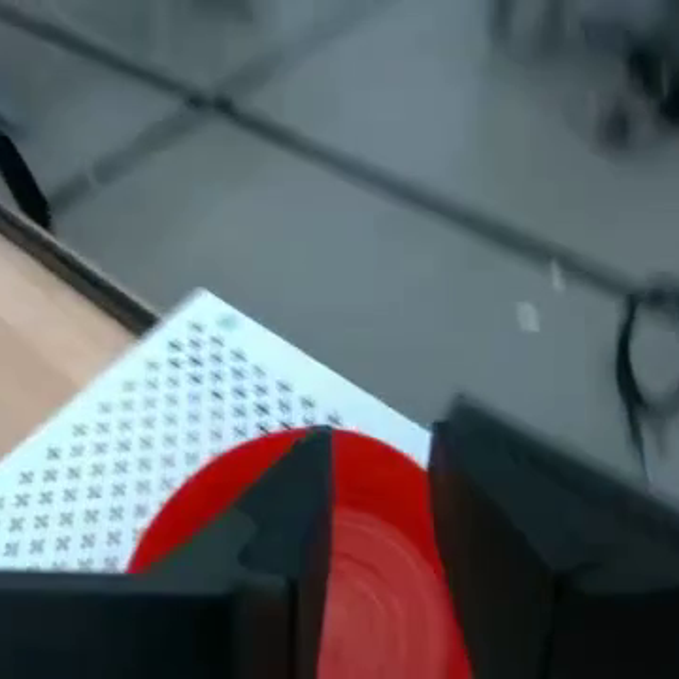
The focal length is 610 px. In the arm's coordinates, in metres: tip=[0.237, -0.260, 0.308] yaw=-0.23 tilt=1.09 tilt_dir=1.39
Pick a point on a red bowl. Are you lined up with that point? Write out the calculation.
Red bowl: at (391, 632)
Spot straight below the gripper: (380, 625)
Offset right in the picture ≈ 0.003 m
Offset up in the picture ≈ -0.002 m
Picture right, in the arm's axes = (cos(yaw), sin(yaw)) = (cos(-0.23), sin(-0.23)) = (0.974, -0.228)
Picture up, in the arm's axes = (-sin(yaw), cos(yaw)) = (0.228, 0.974)
Move = offset right × picture right + offset up × picture up = 0.003 × (0.974, -0.228) + (-0.002) × (0.228, 0.974) = (0.002, -0.003) m
Goal = tip + move = (0.237, -0.260) + (0.002, -0.003) = (0.239, -0.263) m
Distance to move = √(0.002² + (-0.003)²) = 0.004 m
Lined up (within 0.02 m)? 0.004 < 0.02, so yes
